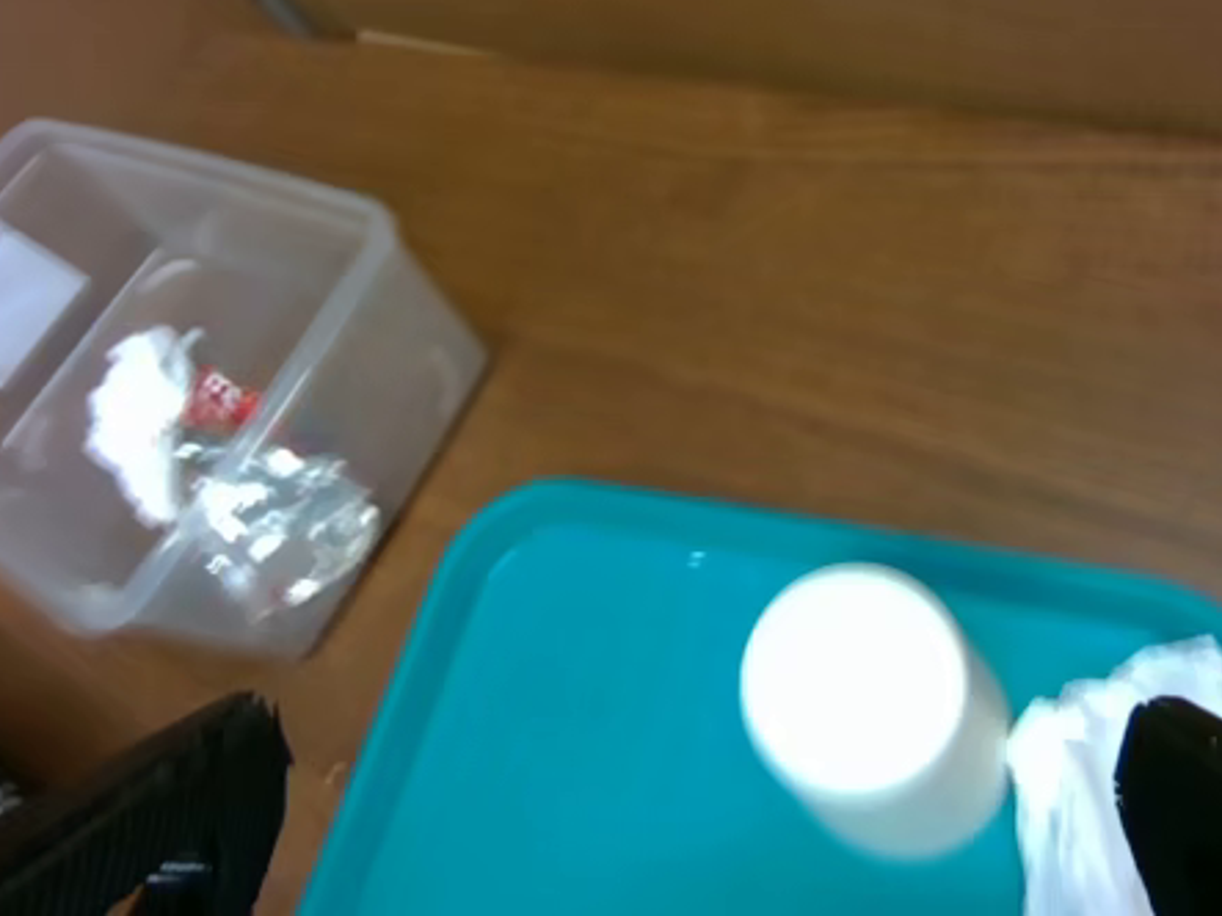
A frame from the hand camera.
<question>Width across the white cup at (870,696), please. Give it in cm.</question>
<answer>Approximately 5.6 centimeters.</answer>
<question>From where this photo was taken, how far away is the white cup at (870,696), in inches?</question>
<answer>8.5 inches.</answer>
